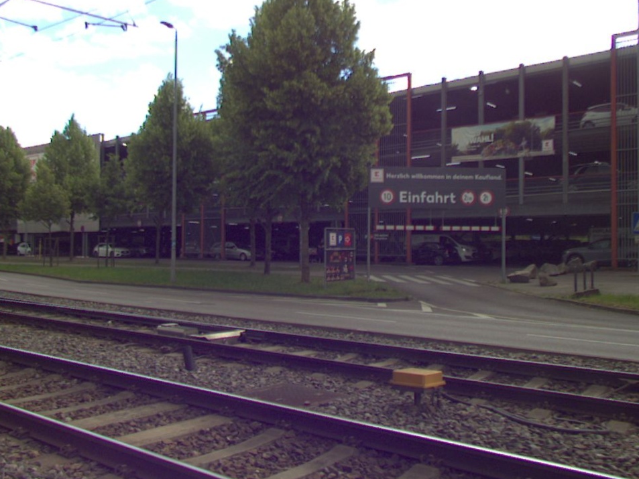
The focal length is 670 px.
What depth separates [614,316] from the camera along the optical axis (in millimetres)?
18379

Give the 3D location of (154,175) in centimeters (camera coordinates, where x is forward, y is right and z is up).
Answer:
(3475, -873, 326)

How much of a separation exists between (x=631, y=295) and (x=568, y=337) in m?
9.00

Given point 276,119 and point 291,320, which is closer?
point 291,320

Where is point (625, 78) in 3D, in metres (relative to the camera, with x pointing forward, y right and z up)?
(39.70, 17.51, 9.02)

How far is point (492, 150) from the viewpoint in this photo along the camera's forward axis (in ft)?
127

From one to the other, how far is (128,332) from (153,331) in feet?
4.11

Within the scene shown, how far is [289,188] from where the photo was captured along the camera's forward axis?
85.4 ft

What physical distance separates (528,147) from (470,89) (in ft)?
17.8

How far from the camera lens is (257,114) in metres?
26.3

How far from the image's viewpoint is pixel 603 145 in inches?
1491

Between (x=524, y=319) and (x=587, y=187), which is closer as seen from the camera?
(x=524, y=319)

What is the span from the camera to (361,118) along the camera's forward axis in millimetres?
25886

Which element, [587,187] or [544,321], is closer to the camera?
[544,321]

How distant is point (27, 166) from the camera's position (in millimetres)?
57000

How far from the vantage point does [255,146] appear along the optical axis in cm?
2726

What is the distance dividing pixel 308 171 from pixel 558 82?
2093cm

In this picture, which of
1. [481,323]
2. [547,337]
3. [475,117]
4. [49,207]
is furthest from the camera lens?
[475,117]

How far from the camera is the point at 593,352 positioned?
31.5ft

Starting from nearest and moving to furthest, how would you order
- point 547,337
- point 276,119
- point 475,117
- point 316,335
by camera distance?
point 316,335 < point 547,337 < point 276,119 < point 475,117

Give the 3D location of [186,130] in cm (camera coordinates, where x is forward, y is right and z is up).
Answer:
(3414, -693, 546)

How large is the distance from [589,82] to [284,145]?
22899 millimetres

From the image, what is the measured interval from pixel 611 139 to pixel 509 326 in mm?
24237
